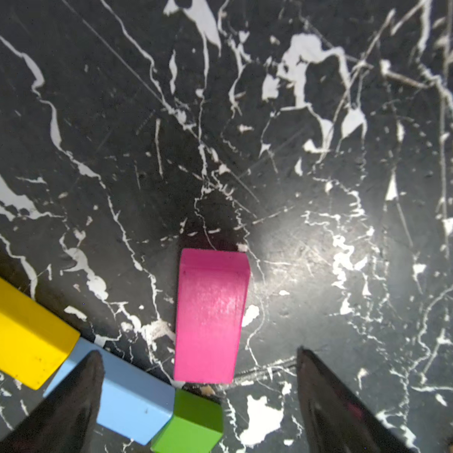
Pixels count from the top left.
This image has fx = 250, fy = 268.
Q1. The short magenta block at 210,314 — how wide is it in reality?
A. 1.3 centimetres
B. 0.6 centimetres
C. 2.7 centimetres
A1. C. 2.7 centimetres

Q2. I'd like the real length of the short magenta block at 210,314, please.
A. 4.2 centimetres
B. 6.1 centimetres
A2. B. 6.1 centimetres

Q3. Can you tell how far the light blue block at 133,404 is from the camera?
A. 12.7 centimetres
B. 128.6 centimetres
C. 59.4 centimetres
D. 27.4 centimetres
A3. A. 12.7 centimetres

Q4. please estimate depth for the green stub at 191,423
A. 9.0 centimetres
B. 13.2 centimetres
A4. B. 13.2 centimetres

